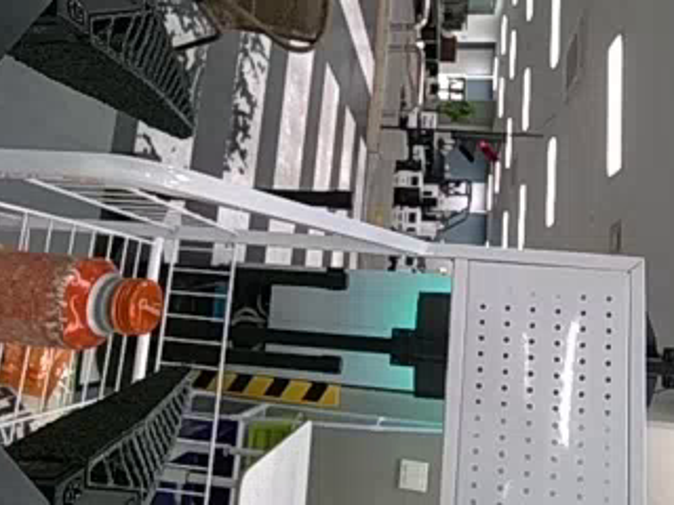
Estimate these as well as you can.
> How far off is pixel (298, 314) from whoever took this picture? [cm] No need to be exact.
235 cm
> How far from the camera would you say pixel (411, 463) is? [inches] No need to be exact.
80 in
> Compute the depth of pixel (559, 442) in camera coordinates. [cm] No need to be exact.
43 cm
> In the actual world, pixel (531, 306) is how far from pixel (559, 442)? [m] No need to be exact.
0.14 m
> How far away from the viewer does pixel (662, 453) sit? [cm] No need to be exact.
180 cm
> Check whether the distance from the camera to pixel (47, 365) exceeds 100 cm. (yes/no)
no
